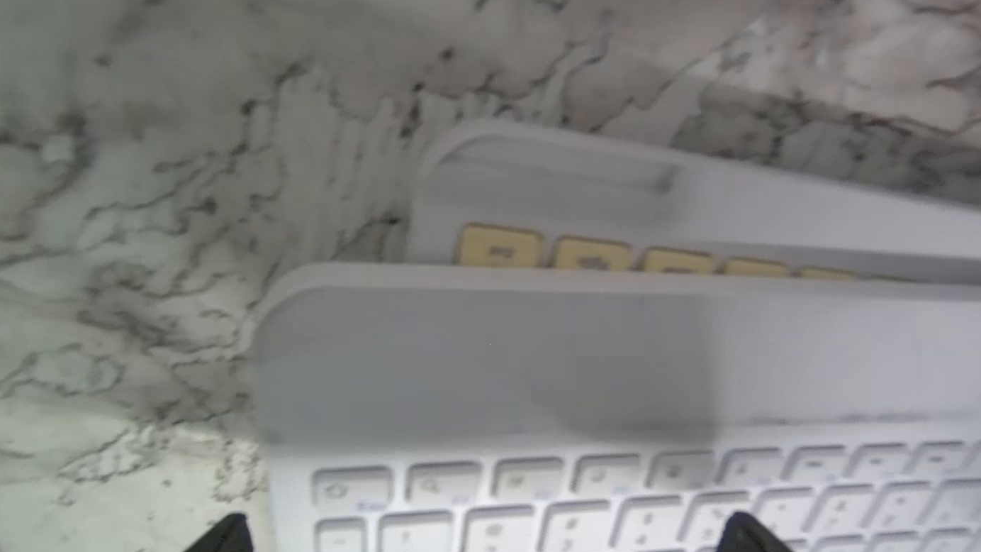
Q: how far do the fingers have to go forward to get to the pale yellow keypad at x=587, y=255
(Unit: m) Number only.
A: 0.013
Q: Check: the pale yellow keypad at x=587, y=255 lies to the left of the end effector? Reply YES or NO.
A: NO
